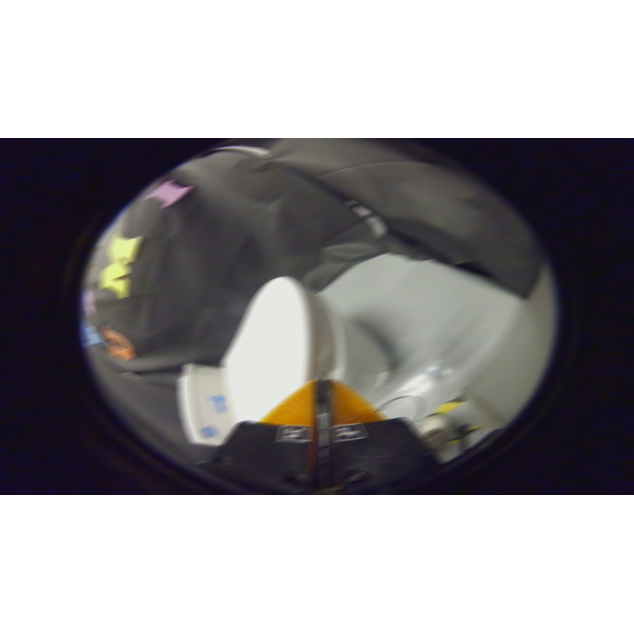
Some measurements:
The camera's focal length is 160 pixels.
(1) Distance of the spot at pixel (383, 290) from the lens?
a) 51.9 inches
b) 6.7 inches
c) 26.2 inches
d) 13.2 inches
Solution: c) 26.2 inches
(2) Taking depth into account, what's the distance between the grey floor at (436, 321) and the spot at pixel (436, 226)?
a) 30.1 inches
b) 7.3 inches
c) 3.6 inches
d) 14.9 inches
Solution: d) 14.9 inches
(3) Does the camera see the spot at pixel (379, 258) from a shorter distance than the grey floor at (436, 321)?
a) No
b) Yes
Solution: a) No
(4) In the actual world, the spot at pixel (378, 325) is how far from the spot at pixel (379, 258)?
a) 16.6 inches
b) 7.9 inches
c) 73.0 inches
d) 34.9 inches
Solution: a) 16.6 inches
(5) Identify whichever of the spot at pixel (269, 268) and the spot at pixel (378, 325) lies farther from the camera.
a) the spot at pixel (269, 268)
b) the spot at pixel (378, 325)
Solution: a) the spot at pixel (269, 268)
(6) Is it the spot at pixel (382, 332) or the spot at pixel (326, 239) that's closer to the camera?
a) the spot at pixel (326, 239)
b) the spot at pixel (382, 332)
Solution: b) the spot at pixel (382, 332)
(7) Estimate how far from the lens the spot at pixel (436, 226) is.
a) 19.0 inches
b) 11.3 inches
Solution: b) 11.3 inches
